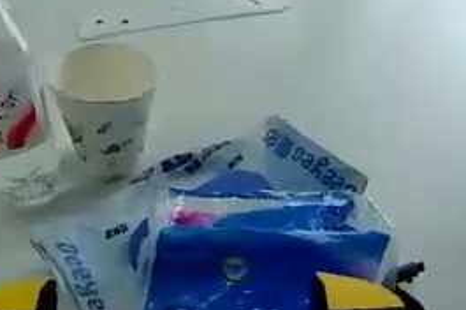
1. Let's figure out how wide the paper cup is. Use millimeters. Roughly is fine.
about 60 millimeters
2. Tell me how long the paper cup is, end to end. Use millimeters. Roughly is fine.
about 91 millimeters
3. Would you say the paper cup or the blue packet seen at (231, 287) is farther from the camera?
the paper cup
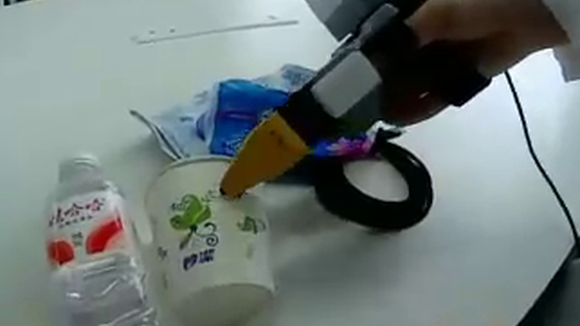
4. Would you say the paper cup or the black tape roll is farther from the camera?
the black tape roll
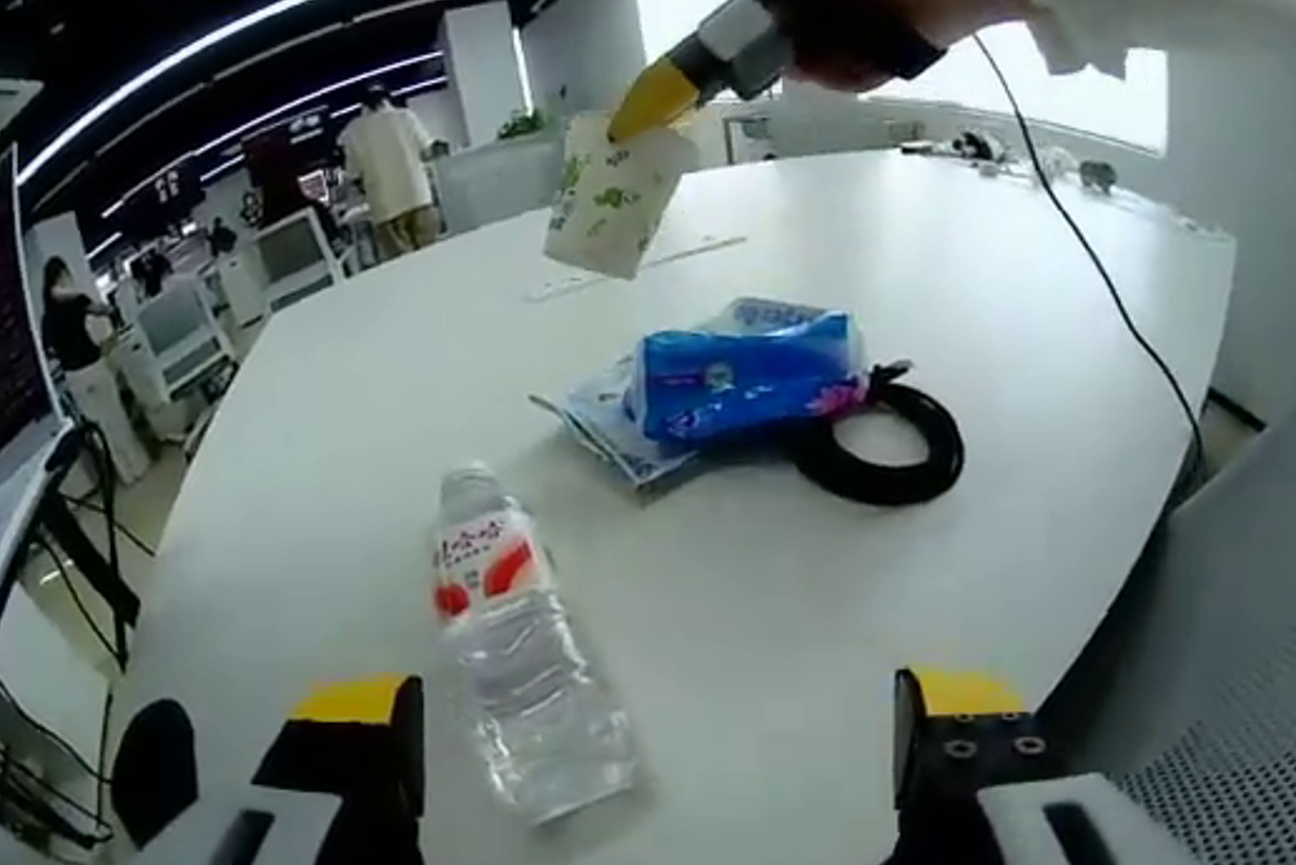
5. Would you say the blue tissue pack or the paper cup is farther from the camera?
the blue tissue pack
